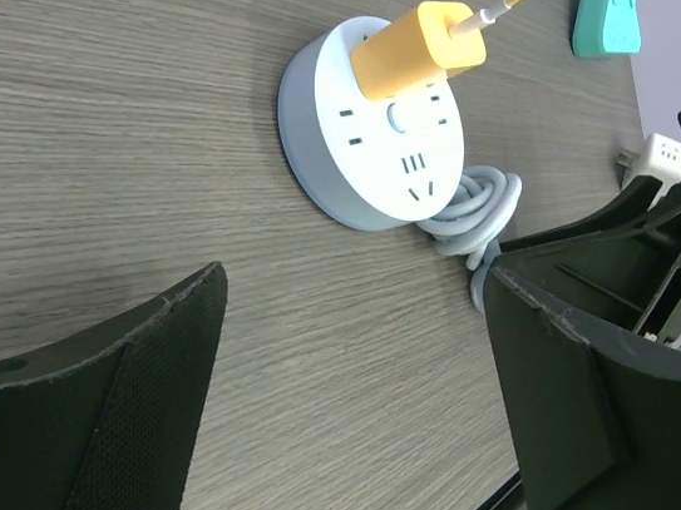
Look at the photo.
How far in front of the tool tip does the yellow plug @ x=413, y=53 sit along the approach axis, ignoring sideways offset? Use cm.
9.4
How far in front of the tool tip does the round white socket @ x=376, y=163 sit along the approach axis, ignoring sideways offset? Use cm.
7.7
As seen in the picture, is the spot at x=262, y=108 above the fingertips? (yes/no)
Yes.
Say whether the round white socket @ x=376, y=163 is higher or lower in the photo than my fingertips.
Higher.
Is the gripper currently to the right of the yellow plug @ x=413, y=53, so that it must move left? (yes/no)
No.
